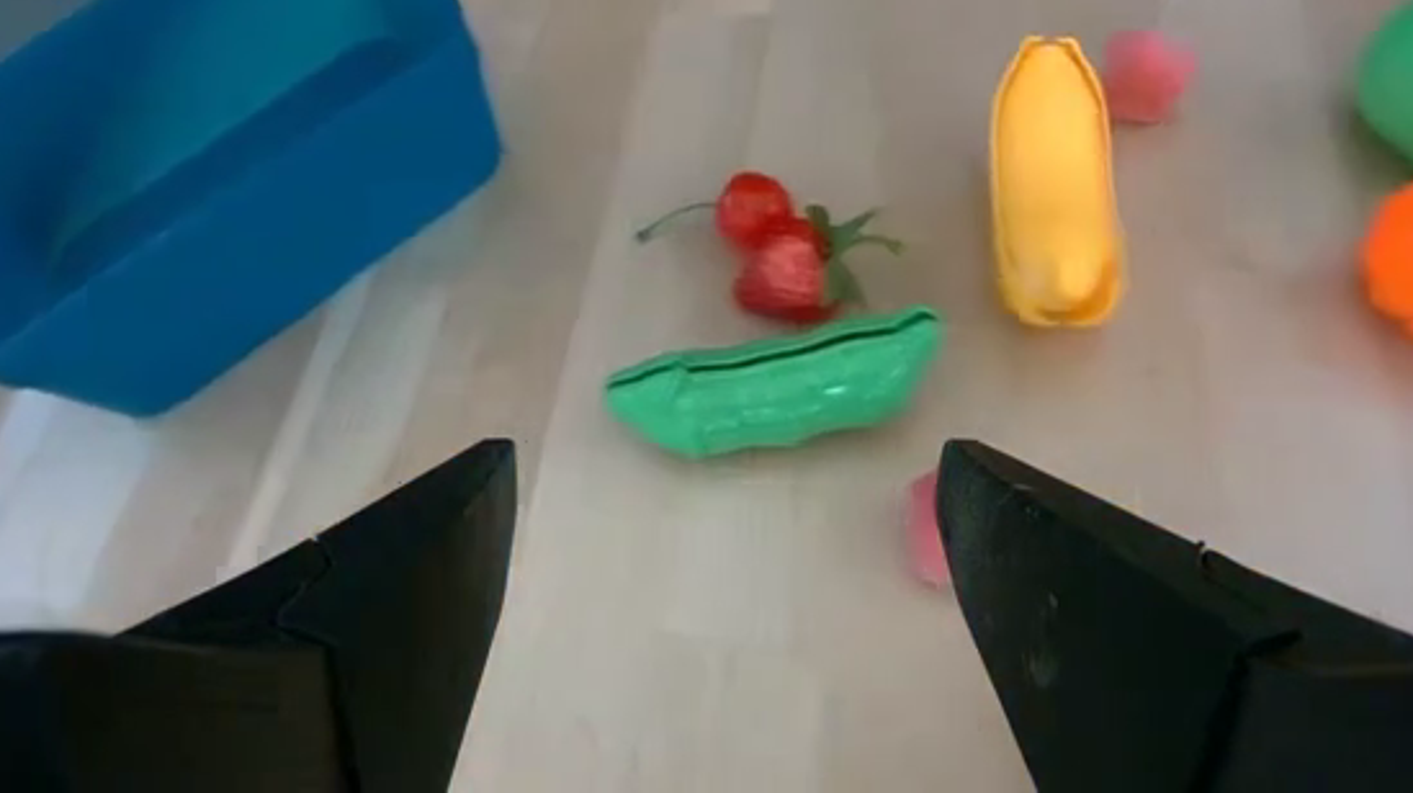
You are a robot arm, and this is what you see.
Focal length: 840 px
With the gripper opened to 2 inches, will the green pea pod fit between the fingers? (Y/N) Y
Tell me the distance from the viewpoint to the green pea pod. 8.8 inches, roughly.
